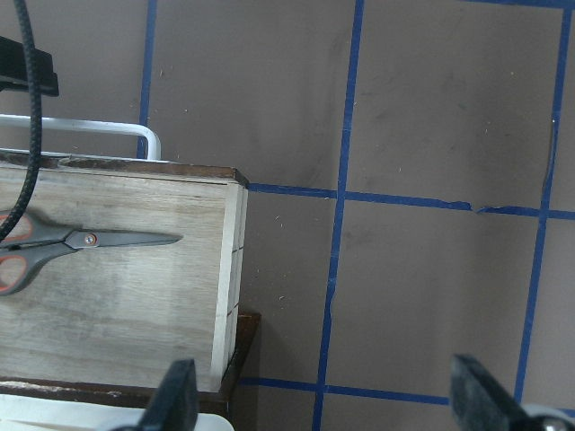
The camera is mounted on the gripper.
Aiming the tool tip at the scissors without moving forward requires 24.9 centimetres to the left and 1.1 centimetres up.
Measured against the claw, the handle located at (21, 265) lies left.
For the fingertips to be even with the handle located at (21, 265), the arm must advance 22.9 centimetres.
